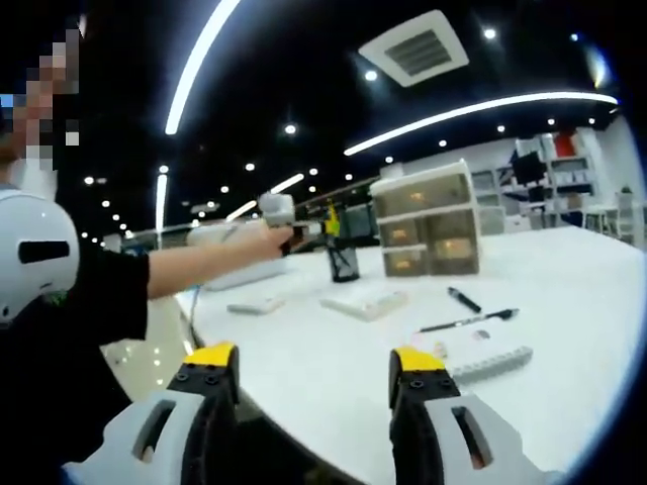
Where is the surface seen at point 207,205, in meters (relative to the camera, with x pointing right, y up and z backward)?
(-3.079, 1.242, -5.394)

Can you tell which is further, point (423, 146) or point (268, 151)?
point (423, 146)

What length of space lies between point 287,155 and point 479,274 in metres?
4.472

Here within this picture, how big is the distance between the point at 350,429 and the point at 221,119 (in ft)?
11.450

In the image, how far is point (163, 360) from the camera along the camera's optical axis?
1.646 meters

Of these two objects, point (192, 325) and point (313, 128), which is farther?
point (313, 128)

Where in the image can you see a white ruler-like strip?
(485, 364)

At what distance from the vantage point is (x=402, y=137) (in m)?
3.980

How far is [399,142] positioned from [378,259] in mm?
4502

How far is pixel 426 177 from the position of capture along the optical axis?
372 mm

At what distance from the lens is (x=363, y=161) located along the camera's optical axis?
5049 mm

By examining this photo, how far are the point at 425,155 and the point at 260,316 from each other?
574.3cm

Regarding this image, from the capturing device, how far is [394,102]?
265.9 cm

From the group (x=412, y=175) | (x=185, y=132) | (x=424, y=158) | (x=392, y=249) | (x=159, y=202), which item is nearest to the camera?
(x=412, y=175)

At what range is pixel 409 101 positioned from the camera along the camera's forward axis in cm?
260.1

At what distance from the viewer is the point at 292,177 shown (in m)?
5.208

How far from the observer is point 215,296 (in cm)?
65.3

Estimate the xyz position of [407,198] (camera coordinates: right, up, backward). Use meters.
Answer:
(0.189, 0.107, -0.411)
